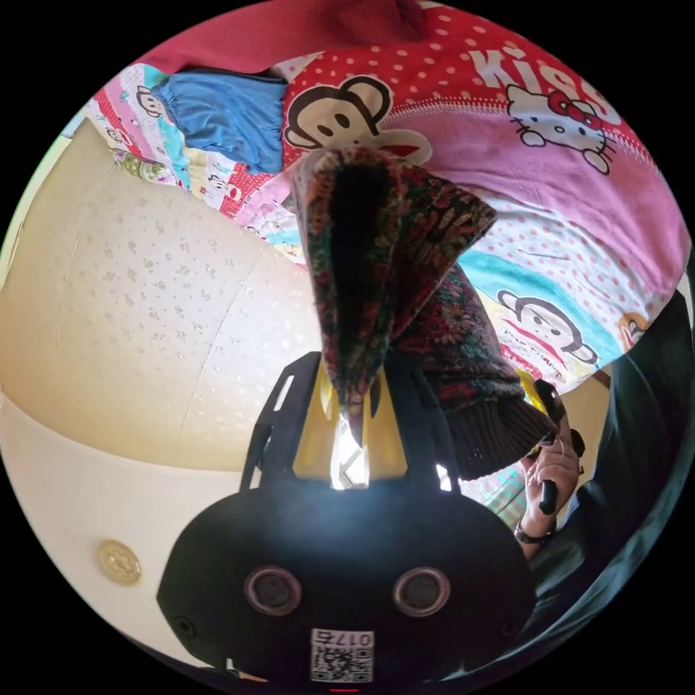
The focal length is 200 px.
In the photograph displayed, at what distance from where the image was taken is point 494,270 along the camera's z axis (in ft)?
0.70

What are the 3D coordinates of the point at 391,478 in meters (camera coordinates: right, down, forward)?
(0.015, 0.041, 0.061)

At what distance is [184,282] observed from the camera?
35.35 inches

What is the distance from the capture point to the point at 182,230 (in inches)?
29.35

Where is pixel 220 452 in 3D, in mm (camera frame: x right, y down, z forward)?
(-1250, 947, 1648)

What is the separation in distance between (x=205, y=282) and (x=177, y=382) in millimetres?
739

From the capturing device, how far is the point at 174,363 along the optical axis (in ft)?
3.52

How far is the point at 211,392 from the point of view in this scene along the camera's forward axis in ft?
4.37

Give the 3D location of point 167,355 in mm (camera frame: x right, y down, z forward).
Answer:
(-1175, -1, 1023)

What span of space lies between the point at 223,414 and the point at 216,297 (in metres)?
0.98

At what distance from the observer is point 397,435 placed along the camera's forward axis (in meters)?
0.07

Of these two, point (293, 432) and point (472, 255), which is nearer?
point (293, 432)

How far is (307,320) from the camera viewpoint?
1.52 m

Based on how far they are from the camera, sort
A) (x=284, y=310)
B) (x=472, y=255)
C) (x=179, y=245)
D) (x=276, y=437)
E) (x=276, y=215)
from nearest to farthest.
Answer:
(x=276, y=437)
(x=472, y=255)
(x=276, y=215)
(x=179, y=245)
(x=284, y=310)

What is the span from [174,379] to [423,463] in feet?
5.35

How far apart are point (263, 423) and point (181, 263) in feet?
4.21

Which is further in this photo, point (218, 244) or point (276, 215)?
point (218, 244)

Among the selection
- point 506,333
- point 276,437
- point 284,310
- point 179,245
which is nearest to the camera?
point 276,437

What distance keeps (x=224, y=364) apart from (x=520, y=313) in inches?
61.45

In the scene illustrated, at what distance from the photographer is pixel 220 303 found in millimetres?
1088

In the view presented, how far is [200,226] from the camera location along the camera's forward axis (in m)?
0.80

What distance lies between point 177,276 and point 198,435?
132.1 cm
